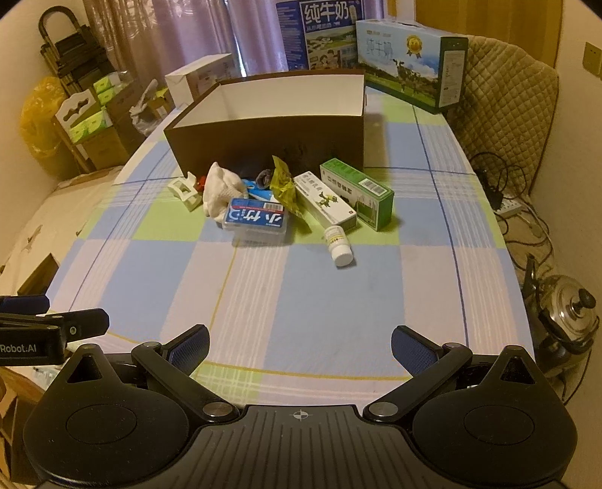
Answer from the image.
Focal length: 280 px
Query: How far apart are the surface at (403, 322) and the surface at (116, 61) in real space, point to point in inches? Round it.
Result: 91
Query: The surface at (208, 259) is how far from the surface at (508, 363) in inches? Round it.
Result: 15
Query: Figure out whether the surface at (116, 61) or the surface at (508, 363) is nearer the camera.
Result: surface at (508, 363)
